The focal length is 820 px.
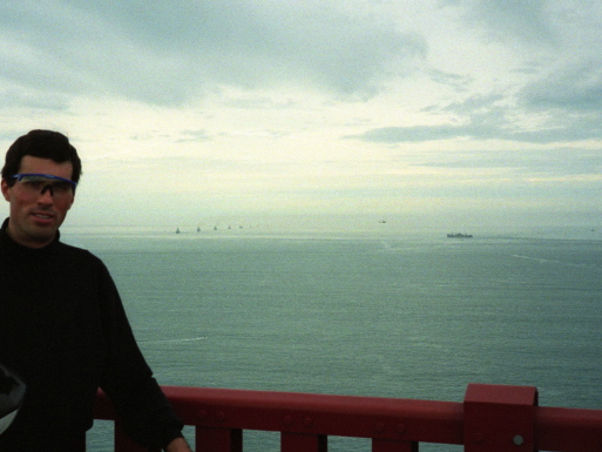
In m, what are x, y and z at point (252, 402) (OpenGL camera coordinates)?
(-0.15, -0.55, -2.56)

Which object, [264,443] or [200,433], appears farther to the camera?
[264,443]

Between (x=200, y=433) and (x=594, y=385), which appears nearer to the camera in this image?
(x=200, y=433)

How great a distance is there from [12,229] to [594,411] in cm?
177

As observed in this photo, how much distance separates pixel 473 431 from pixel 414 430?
172mm

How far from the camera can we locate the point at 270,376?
78.0m

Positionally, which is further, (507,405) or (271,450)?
(271,450)

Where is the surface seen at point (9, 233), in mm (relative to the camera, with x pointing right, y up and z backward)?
(-907, -22, -2492)

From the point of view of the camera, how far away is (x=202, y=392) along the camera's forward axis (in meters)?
2.65

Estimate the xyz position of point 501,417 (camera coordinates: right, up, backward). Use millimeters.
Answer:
(559, -538, -2368)

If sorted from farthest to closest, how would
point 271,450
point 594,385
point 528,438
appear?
point 594,385 > point 271,450 > point 528,438

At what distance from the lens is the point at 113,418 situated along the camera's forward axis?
262 cm

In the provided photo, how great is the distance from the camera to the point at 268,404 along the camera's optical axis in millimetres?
2545

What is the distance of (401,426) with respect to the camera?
2479mm

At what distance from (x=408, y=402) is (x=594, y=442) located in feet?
1.69

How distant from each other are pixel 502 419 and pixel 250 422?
751 millimetres

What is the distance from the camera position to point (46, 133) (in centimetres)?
247

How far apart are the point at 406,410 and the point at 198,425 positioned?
0.65 meters

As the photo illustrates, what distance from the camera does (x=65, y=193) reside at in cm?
247

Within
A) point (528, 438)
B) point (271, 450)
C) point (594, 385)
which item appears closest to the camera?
point (528, 438)

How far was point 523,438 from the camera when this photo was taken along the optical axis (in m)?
2.36

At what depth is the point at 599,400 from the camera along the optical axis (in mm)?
69906

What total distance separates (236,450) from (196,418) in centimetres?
17
